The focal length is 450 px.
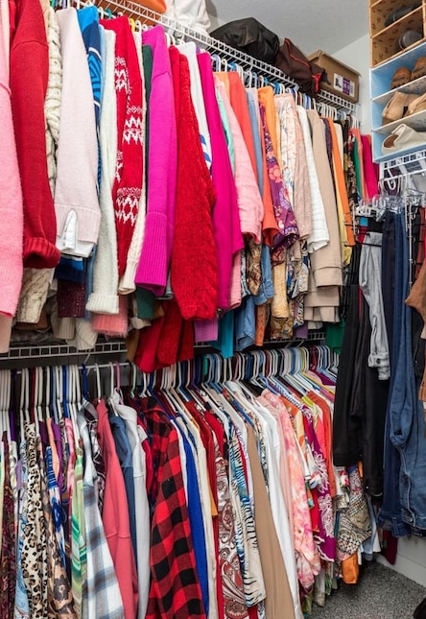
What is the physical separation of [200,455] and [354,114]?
188cm

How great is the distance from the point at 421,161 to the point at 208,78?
97cm

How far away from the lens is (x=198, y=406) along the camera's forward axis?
1559 millimetres

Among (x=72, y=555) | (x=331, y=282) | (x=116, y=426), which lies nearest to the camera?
(x=72, y=555)

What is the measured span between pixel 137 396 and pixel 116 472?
1.21 ft

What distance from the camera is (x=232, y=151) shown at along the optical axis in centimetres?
145

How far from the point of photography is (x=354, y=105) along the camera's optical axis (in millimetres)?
2331

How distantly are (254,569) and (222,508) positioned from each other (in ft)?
0.74

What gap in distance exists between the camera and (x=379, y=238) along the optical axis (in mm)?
1717

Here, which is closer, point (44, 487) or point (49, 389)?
point (44, 487)

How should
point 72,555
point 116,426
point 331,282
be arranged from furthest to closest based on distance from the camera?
point 331,282
point 116,426
point 72,555

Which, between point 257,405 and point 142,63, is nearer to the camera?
point 142,63

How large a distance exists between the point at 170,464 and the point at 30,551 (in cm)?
42

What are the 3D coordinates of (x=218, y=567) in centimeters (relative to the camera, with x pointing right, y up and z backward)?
(2, -80, -133)

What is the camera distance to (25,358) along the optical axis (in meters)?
1.49

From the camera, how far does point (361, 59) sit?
7.73 ft

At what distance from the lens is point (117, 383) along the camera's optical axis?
153 cm

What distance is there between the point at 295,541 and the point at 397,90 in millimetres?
1767

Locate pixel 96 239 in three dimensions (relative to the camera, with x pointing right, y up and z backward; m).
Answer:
(-0.27, 0.16, -1.06)

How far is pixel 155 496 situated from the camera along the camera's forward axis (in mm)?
1311

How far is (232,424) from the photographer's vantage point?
58.6 inches

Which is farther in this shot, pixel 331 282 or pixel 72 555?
pixel 331 282

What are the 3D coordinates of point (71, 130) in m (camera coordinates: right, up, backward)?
(-0.33, 0.41, -1.07)
